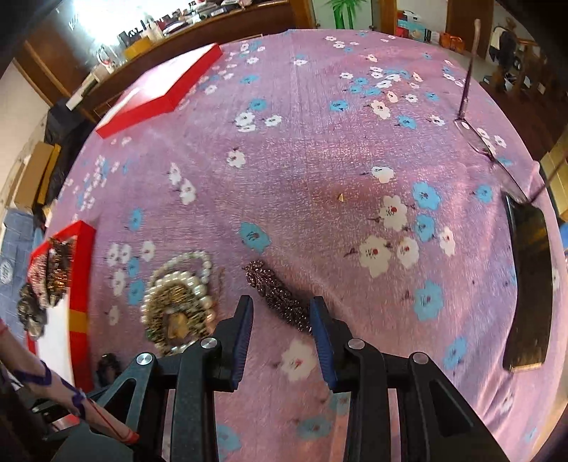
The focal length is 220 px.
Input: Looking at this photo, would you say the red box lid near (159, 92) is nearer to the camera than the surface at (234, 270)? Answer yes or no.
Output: no
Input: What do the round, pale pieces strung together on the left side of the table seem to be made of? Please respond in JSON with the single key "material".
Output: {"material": "pearl or pearl-like beads"}
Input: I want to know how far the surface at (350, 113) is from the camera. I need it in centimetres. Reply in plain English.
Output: The surface at (350, 113) has a depth from the camera of 18.8cm.
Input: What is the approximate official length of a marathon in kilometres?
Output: A marathon is approximately 42.2 kilometres long.
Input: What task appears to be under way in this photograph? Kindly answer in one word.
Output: Sorting
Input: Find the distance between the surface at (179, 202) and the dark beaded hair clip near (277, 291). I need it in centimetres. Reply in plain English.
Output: In the real scene, the surface at (179, 202) and the dark beaded hair clip near (277, 291) are separated by 12.7cm, point to point.
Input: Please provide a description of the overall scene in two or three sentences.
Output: A table covered with a floral cloth holds several small accessories, including a strand of pale beads and a dark, textured item positioned near black gripper fingers. Red and white boxes or lids sit toward the left side, and a dark, elongated object lies on the right. Various household items are visible in the background beyond the table.
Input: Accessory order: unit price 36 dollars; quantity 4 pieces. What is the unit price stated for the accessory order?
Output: The stated unit price is 36 dollars.
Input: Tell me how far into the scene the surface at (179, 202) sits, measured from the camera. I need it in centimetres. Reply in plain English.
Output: Relative to the camera, the surface at (179, 202) sits at a depth of 18.9cm.
